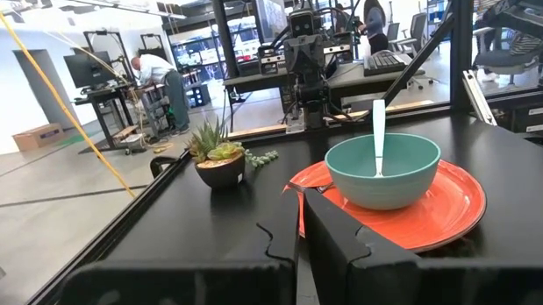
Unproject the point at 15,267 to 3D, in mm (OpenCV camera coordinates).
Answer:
(-1839, 829, 2046)

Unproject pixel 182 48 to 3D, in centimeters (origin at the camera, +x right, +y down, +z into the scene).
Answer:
(-155.8, -181.0, 496.5)

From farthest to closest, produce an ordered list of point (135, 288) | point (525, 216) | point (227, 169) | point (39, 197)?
point (39, 197) > point (227, 169) > point (525, 216) > point (135, 288)

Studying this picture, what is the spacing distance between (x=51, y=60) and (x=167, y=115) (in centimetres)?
205.8

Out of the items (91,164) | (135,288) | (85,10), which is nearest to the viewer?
(135,288)

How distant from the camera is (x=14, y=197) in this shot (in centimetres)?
347.9

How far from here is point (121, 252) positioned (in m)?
0.433

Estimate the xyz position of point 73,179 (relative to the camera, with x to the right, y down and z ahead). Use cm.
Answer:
(-257.5, 34.9, 369.3)

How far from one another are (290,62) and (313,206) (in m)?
0.500

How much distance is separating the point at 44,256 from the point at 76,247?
0.229 meters

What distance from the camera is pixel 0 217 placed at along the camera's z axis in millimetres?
2980

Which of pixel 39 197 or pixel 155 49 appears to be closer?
pixel 39 197

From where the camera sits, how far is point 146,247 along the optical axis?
432mm

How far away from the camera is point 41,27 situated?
456.4cm

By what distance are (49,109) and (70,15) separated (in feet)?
5.746

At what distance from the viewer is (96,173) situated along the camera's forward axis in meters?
3.697

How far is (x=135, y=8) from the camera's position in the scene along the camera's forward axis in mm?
4892

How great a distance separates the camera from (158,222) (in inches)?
19.64

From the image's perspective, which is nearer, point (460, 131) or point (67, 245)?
point (460, 131)

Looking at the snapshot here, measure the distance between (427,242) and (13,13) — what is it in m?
6.320

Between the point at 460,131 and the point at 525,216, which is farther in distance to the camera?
the point at 460,131

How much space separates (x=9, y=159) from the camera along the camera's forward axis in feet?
15.939

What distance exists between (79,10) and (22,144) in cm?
249.3
